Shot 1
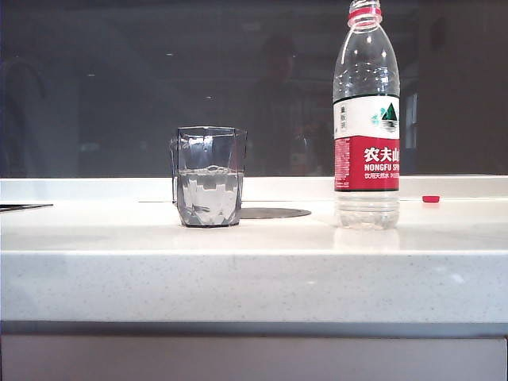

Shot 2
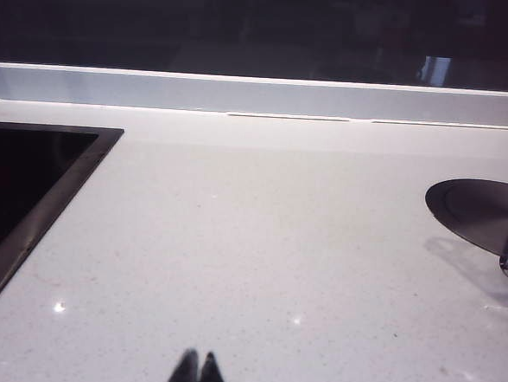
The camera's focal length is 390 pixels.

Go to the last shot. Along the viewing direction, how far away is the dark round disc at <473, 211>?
37.9 centimetres
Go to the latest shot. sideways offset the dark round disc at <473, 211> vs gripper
23.2 centimetres right
